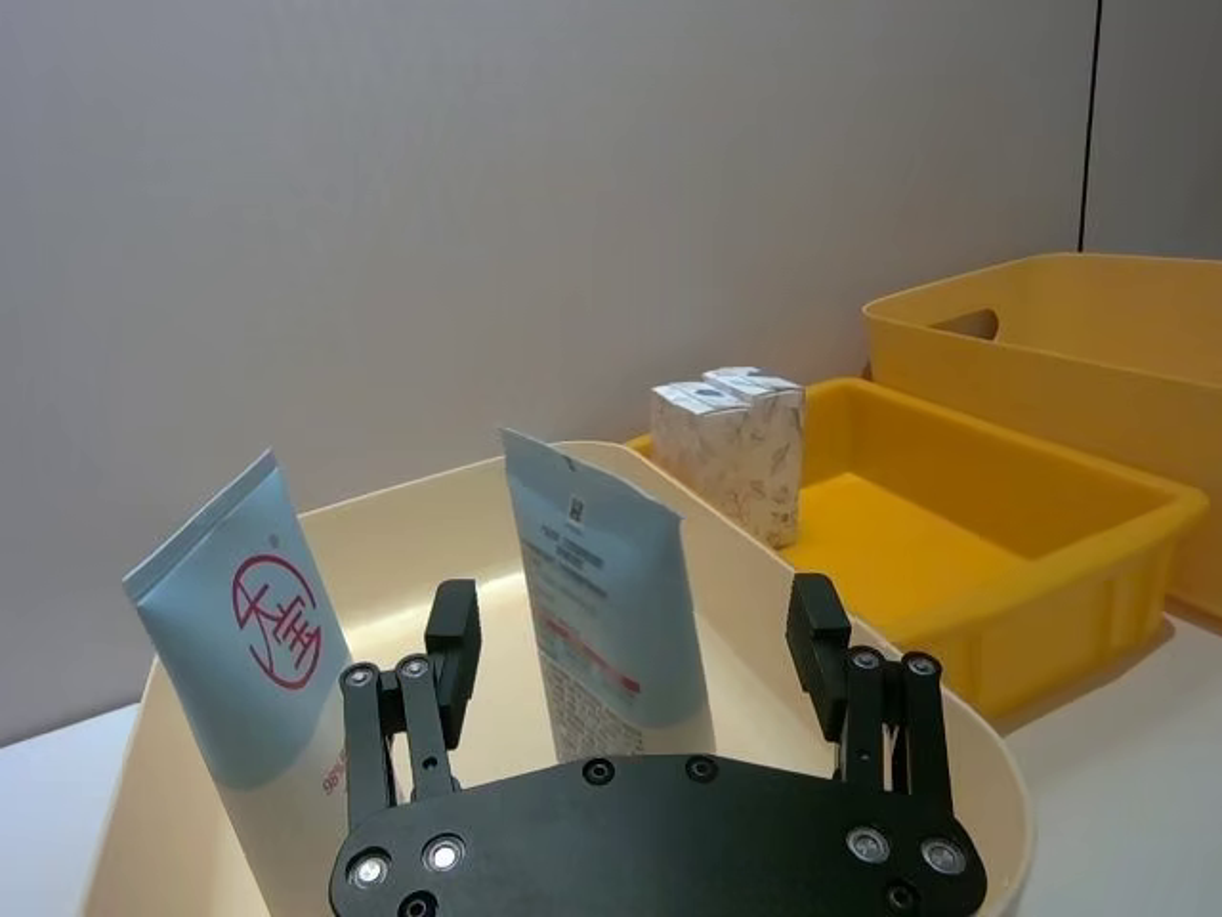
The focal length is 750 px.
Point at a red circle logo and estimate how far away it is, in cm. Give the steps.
Location: (273, 597)
Opposite edges: (258, 557), (301, 687)
Size in the image = √((301 - 258)² + (687 - 557)²) = 137 px
Physical size ≈ 3.7 cm
Distance from the camera = focal length · physical size / size in the image = 750 · 3.7 / 137 = 20.3 cm
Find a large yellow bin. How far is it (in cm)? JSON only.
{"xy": [1037, 371], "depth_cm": 37.2}
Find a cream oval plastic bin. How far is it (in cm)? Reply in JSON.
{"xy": [384, 545], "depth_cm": 43.6}
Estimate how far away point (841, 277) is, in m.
0.51
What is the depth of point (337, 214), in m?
0.38
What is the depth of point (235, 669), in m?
0.18
